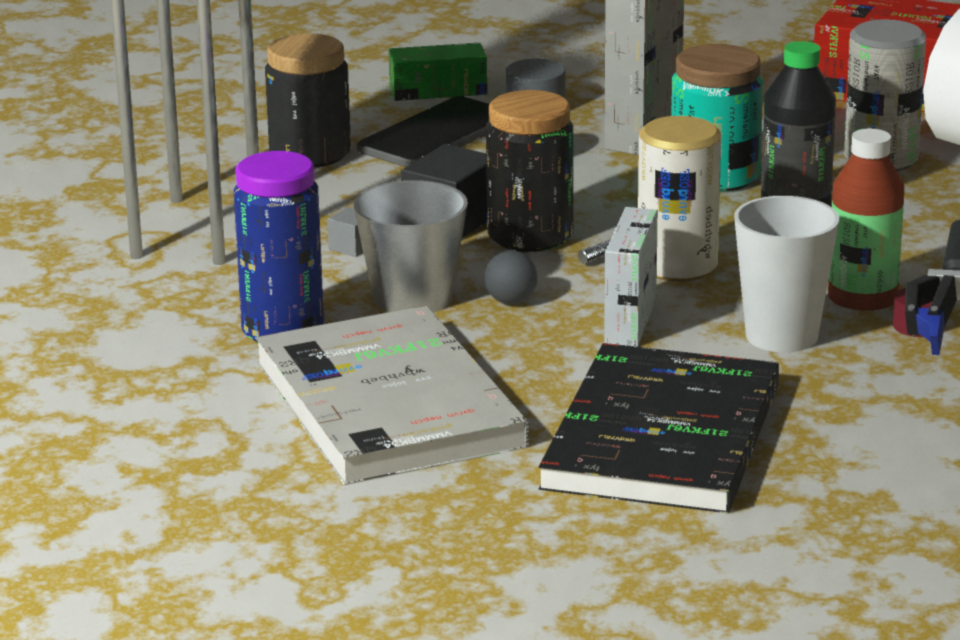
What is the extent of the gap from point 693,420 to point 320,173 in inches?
23.07

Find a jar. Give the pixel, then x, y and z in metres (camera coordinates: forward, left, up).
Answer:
(278,243), at (2.101, 0.154, 0.058)

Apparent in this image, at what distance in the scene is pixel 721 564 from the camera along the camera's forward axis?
1.847 meters

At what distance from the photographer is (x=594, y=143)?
8.224 feet

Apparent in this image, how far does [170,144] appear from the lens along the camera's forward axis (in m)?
2.374

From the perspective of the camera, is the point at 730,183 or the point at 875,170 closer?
the point at 875,170

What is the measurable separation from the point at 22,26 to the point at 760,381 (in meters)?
1.073

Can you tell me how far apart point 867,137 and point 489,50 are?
656 mm

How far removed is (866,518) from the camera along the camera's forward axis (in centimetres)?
189.9

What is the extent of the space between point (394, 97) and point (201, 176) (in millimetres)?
242

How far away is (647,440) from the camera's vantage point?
77.34 inches

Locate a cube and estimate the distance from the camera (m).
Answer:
(344,233), 2.290 m

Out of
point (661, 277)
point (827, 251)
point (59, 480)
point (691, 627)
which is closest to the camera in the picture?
point (691, 627)

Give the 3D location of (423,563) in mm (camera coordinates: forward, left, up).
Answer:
(1854, 38, -164)

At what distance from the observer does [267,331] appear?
2135 mm

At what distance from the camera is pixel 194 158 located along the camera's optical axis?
248.8 cm

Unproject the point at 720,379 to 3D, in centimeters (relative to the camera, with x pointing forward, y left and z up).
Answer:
(204.7, -17.9, -4.4)

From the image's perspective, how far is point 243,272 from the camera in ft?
6.978

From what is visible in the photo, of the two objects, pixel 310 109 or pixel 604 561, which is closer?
pixel 604 561
